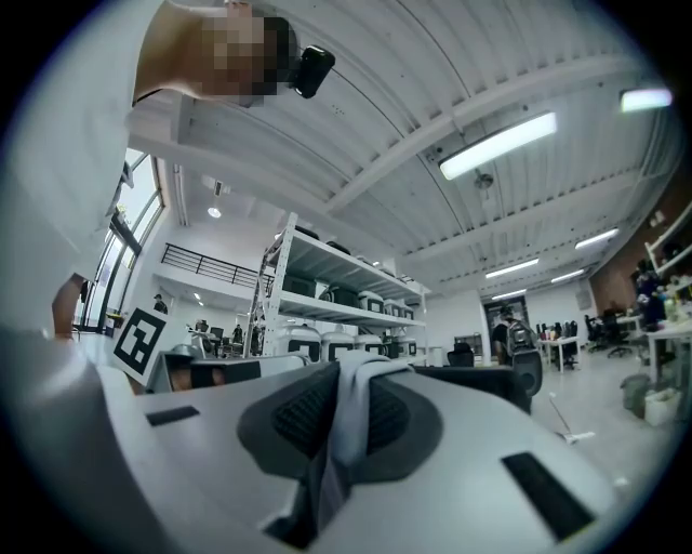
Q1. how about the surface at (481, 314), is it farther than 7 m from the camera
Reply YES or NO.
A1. NO

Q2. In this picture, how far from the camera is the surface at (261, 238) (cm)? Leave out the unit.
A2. 565.2

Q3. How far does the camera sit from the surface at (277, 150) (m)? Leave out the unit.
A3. 1.362

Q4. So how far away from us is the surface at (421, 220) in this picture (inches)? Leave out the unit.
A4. 88.9

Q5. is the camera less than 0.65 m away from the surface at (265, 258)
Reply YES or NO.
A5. NO

